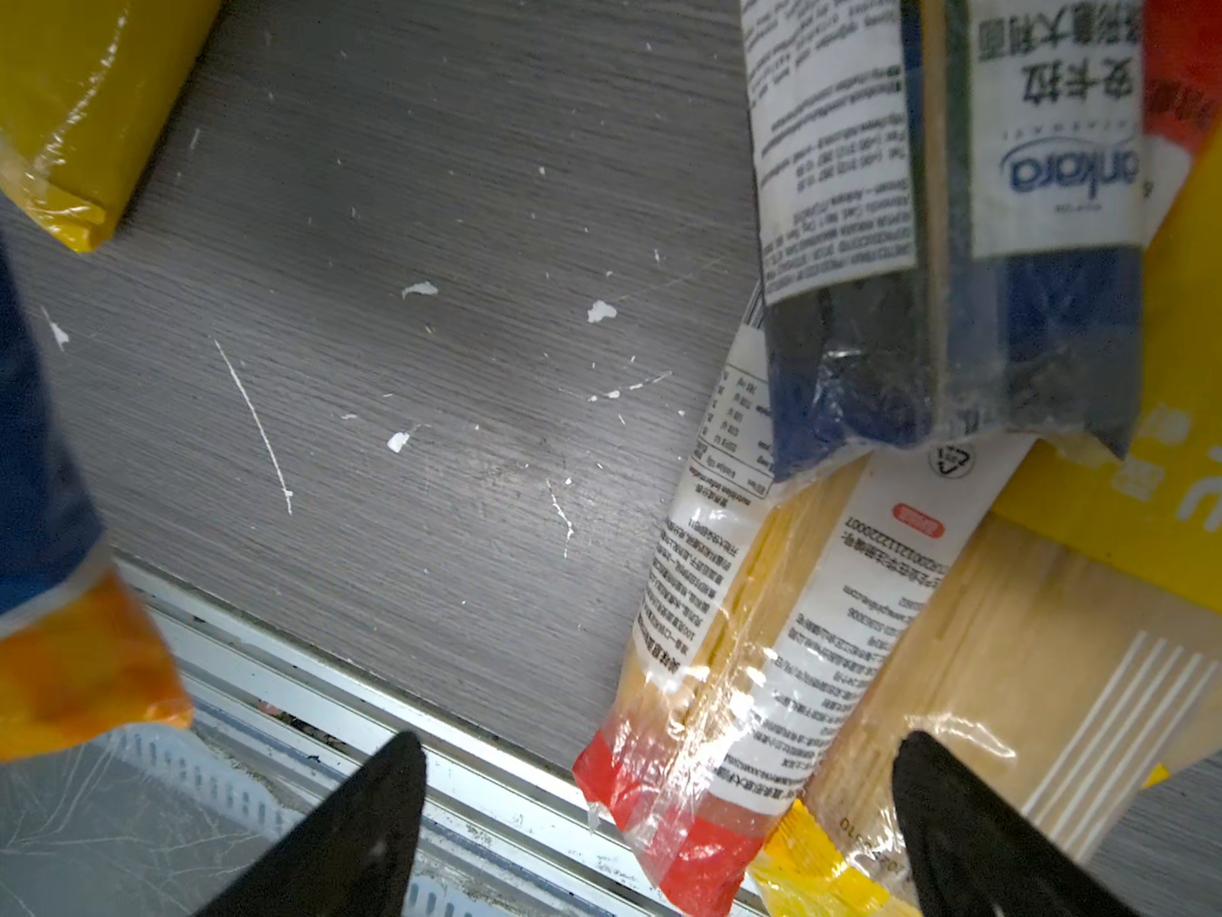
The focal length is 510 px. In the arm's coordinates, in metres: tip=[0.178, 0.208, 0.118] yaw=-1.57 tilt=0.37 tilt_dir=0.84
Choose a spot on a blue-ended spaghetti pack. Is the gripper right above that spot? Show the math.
Blue-ended spaghetti pack: at (948, 138)
Going straight down, the gripper lands at: (714, 600)
Error right in the image ≈ 0.047 m
Error up in the image ≈ 0.106 m
Image right, in the arm's axes = (cos(yaw), sin(yaw)) = (cos(-1.57), sin(-1.57)) = (0.001, -1.000)
Image up, in the arm's axes = (-sin(yaw), cos(yaw)) = (1.000, 0.001)
Move = error right × image right + error up × image up = 0.047 × (0.001, -1.000) + 0.106 × (1.000, 0.001) = (0.106, -0.047) m
Goal = tip + move = (0.178, 0.208) + (0.106, -0.047) = (0.284, 0.161) m
Length of the move = √(0.106² + (-0.047)²) = 0.116 m
Lined up (within 0.02 m)? 0.116 ≥ 0.02, so no
